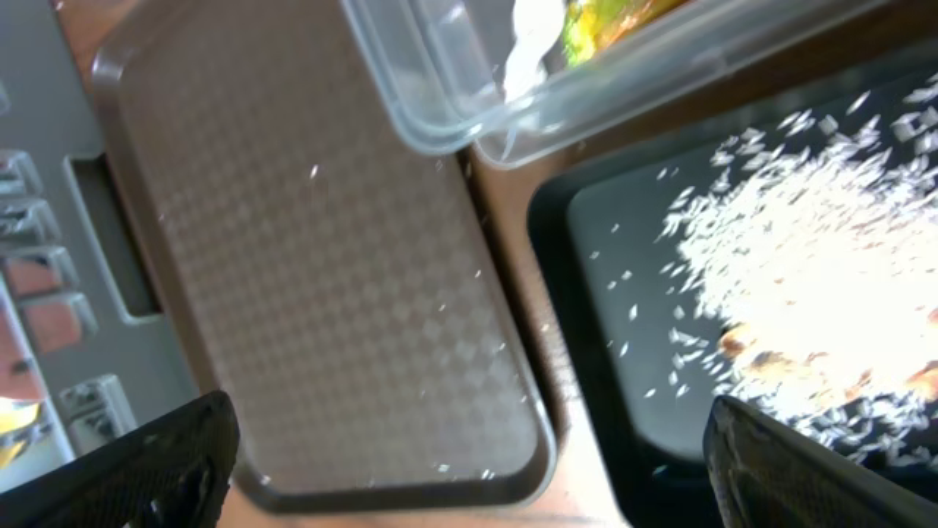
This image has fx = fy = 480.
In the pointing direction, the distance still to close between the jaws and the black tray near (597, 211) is 160 millimetres.
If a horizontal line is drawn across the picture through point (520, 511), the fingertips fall above it.
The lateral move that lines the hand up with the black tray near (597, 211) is 66 millimetres right.
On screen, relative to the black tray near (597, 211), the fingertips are lower.
